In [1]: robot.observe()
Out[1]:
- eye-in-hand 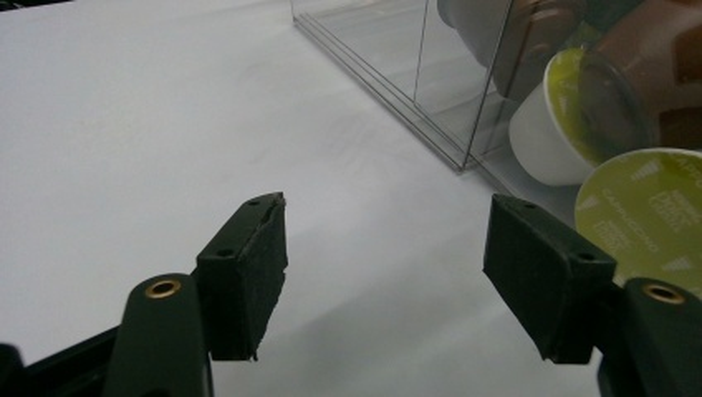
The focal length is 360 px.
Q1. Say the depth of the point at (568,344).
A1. 3.1 inches

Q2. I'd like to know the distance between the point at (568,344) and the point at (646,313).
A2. 0.8 inches

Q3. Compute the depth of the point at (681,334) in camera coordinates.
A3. 2.3 inches

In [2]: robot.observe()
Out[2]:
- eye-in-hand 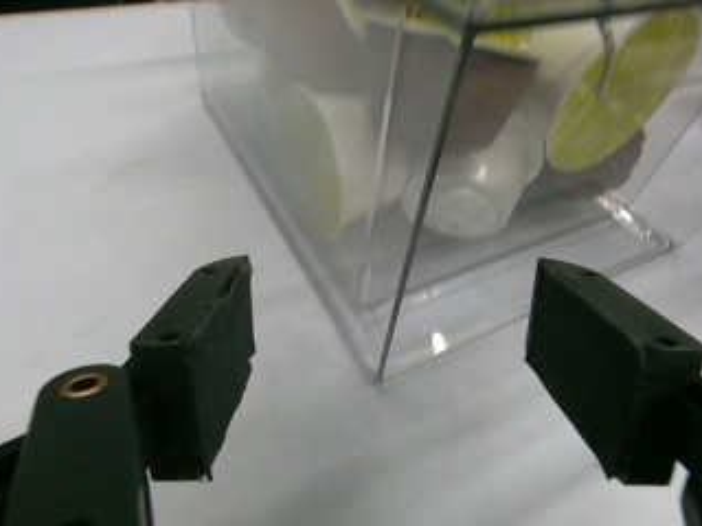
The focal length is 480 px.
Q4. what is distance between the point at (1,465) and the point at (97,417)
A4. 0.6 inches

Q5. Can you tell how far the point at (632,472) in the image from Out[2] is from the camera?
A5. 2.9 inches

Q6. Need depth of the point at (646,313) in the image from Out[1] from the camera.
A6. 2.5 inches

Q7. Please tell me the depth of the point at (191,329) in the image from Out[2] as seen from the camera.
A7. 2.9 inches

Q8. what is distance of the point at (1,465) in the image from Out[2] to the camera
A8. 2.4 inches

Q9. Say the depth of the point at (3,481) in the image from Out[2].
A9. 2.5 inches

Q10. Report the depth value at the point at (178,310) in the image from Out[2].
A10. 3.1 inches

